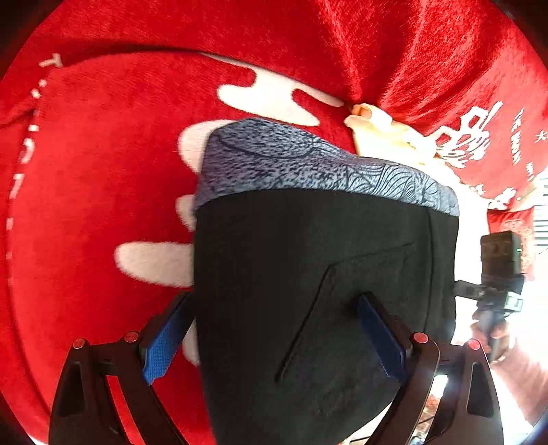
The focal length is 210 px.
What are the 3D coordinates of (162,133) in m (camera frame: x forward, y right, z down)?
(0.130, -0.083, -0.074)

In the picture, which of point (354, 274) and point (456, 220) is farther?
point (456, 220)

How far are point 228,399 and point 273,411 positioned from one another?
0.077ft

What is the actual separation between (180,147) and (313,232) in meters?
0.115

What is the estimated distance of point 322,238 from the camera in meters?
0.092

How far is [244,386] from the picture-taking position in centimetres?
7.7

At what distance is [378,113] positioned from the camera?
0.611 feet

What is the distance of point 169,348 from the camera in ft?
0.257

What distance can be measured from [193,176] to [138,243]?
0.197 feet

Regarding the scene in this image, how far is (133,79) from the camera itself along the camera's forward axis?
114 millimetres

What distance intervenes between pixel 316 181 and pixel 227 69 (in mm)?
152

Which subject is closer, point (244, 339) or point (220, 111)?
point (244, 339)

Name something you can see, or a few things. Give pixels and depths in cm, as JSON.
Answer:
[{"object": "pants", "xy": [318, 274], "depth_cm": 9.1}, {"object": "blue-grey patterned waistband", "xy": [308, 164], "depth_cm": 8.8}, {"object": "red blanket", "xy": [102, 170], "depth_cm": 11.1}]

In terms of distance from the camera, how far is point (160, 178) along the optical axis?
129 mm

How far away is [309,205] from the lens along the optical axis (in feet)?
0.294

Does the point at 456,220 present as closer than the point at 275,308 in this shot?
No

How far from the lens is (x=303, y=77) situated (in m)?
0.164

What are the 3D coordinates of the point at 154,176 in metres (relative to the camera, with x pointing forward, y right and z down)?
(0.127, -0.082, -0.039)
